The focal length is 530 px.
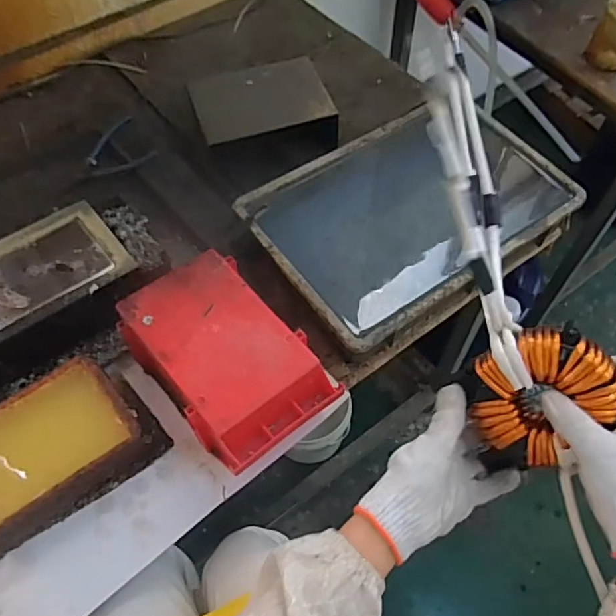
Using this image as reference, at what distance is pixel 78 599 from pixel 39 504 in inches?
4.50

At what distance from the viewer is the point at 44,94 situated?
1028 mm

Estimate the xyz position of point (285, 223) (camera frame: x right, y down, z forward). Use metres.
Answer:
(-0.031, -0.120, 0.825)

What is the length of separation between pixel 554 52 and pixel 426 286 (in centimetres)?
77.1

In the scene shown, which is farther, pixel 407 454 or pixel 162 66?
pixel 162 66

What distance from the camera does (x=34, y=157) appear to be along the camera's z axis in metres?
0.925

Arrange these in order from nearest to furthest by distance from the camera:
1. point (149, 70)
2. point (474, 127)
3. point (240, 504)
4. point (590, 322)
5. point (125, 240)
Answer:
point (474, 127)
point (125, 240)
point (149, 70)
point (240, 504)
point (590, 322)

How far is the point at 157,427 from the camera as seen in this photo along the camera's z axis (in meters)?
0.652

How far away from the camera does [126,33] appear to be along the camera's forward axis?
1.124m

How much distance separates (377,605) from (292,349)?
0.284 m

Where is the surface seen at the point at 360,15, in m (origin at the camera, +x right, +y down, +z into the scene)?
(0.142, -0.731, 1.467)

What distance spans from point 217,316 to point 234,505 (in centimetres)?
89.4

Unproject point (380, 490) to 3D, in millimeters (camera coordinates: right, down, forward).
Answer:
(59, 149, 412)

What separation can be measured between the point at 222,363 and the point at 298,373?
8.1 cm

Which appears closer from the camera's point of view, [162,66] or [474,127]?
[474,127]

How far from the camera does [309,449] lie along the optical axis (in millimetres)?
1289

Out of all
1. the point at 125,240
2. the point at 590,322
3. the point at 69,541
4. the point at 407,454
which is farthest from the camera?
the point at 590,322

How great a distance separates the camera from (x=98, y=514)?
1.963 ft

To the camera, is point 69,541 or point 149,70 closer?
point 69,541

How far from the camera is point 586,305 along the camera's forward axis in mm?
1702

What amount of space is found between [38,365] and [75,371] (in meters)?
0.089

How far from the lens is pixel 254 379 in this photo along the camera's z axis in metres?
0.565

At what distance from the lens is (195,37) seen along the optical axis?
1.150 meters
